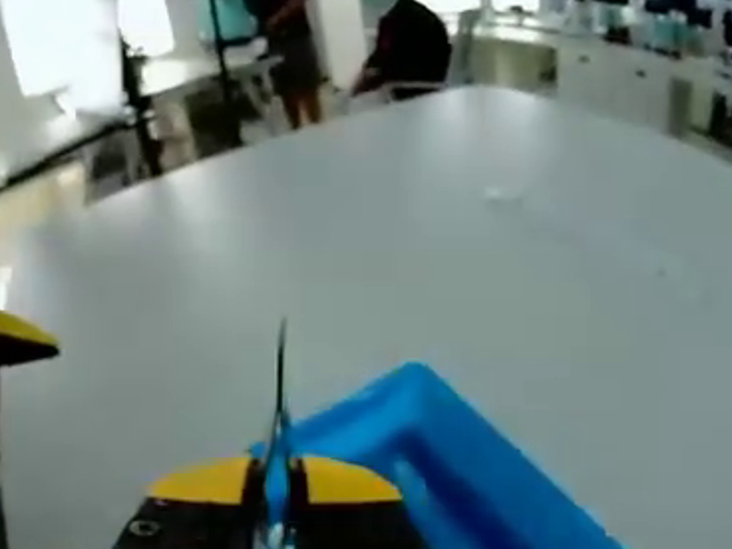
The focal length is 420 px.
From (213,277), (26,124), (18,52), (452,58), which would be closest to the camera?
(213,277)

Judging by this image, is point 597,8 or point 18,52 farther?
point 597,8

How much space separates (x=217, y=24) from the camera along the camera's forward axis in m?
1.48

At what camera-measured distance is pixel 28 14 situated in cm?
219.7

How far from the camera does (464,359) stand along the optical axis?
312 mm

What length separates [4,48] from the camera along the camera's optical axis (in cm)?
220.5

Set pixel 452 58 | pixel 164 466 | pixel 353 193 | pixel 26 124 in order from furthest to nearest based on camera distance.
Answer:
1. pixel 26 124
2. pixel 452 58
3. pixel 353 193
4. pixel 164 466

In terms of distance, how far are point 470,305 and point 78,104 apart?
92.4 centimetres

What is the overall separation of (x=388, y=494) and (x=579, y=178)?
0.60 metres

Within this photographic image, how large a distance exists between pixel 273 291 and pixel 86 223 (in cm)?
37.8

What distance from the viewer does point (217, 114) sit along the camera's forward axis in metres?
2.38

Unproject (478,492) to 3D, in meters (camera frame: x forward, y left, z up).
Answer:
(0.214, -0.070, -0.123)

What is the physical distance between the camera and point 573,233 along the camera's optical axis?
1.448 ft

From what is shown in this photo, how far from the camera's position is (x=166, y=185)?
24.58 inches

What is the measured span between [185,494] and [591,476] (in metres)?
0.25

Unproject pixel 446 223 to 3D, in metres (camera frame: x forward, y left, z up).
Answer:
(0.472, -0.093, 0.056)

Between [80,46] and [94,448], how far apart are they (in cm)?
84.9

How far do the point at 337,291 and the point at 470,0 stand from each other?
5.22m

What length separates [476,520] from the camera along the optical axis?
20.4 centimetres

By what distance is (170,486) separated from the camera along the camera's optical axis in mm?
77

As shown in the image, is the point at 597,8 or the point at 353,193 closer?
the point at 353,193

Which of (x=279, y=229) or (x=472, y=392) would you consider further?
(x=279, y=229)

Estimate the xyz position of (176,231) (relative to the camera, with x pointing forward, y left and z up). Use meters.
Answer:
(0.494, 0.240, 0.054)
